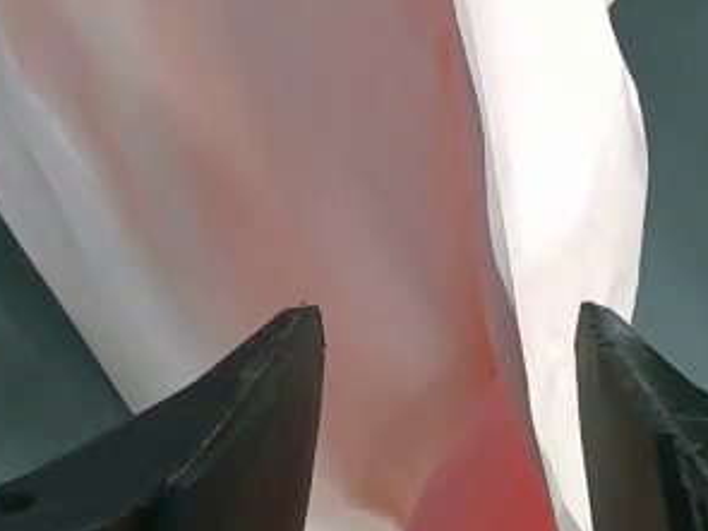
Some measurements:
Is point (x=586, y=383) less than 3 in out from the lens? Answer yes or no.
No.
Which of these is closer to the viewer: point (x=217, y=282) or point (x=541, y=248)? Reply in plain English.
Pretty sure it's point (x=541, y=248).
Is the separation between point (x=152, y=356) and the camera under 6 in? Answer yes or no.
No.
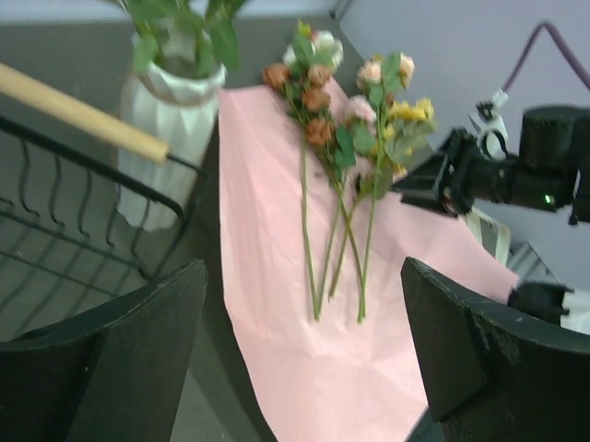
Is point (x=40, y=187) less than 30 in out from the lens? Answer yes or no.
Yes.
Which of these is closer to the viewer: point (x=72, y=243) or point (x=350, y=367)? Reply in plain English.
Pretty sure it's point (x=72, y=243).
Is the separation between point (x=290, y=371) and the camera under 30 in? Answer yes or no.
Yes.
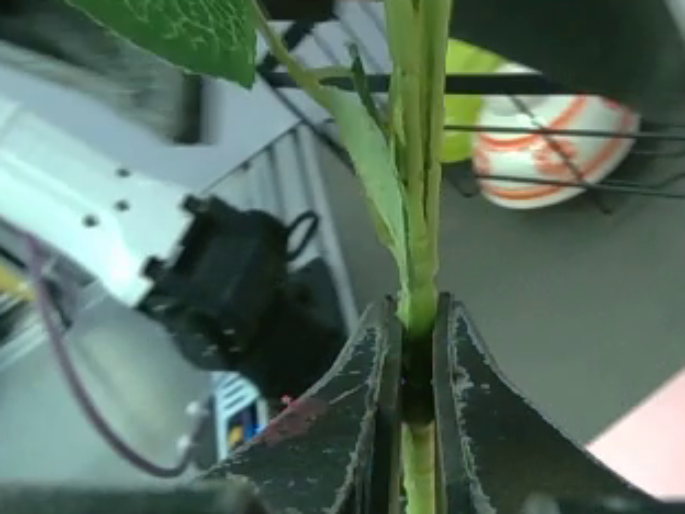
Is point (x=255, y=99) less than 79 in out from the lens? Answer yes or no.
Yes.
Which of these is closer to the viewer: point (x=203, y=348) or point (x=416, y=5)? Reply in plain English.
Pretty sure it's point (x=416, y=5).
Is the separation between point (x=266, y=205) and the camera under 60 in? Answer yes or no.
Yes.
